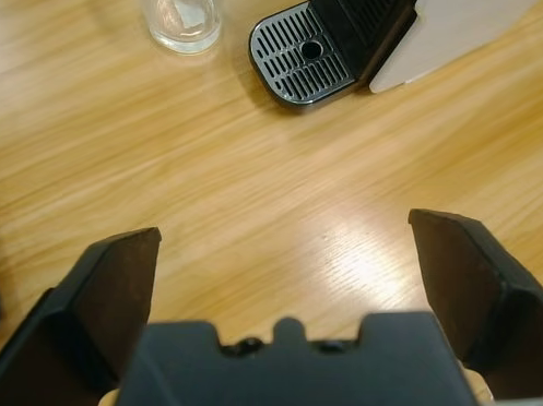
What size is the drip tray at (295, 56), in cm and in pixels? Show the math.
Physical size: about 8.5 cm
Opposite edges: (273, 15), (320, 101)
Size in the image = sqrt((320 - 273)^2 + (101 - 15)^2) = 98 px
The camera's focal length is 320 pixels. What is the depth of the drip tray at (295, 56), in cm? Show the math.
Depth = focal length * physical size / size in the image = 320 * 8.5 / 98 = 27.8 cm
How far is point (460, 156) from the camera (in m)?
0.33
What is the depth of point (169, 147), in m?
0.28
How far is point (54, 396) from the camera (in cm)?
7.2
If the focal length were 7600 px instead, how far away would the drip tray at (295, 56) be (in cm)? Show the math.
Depth = focal length * physical size / size in the image = 7600 * 8.5 / 98 = 659.2 cm
